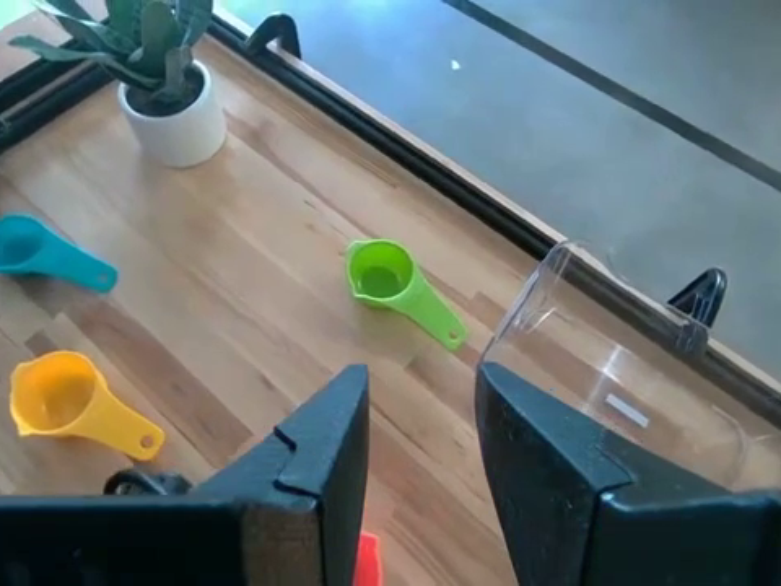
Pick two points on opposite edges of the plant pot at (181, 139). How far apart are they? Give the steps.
Real size ≈ 9.5 cm
Edge pixels: (133, 132), (219, 105)
Size in the image = √((219 - 133)² + (132 - 105)²) = 90 px
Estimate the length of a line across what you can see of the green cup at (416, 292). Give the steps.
Real size ≈ 11.9 cm
Edge pixels: (347, 255), (456, 314)
Size in the image = √((456 - 347)² + (314 - 255)²) = 124 px
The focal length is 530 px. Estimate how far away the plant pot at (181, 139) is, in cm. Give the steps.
Depth = focal length × real size / size in the image = 530 × 9.5 / 90 = 55.9 cm
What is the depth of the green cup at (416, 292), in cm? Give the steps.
Depth = focal length × real size / size in the image = 530 × 11.9 / 124 = 50.9 cm
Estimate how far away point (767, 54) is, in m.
1.91
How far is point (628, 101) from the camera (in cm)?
180.3
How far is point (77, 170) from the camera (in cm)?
59.9
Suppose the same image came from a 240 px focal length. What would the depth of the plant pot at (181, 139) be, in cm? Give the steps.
Depth = focal length × real size / size in the image = 240 × 9.5 / 90 = 25.3 cm
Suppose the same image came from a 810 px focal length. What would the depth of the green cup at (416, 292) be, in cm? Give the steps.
Depth = focal length × real size / size in the image = 810 × 11.9 / 124 = 77.7 cm
